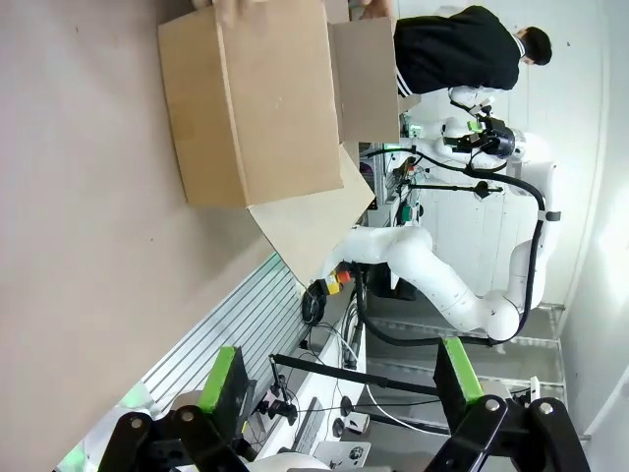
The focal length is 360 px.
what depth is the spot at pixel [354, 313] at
Looks like 1.36 m.

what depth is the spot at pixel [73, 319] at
Looks like 0.32 m.

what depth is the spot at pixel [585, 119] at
Looks like 2.49 m.

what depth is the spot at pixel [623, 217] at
Looks like 2.19 m.

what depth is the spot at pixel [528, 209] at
Looks like 3.13 m.

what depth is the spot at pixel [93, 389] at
Looks like 0.34 m.

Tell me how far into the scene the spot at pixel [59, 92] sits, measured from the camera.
It's roughly 0.27 m from the lens.

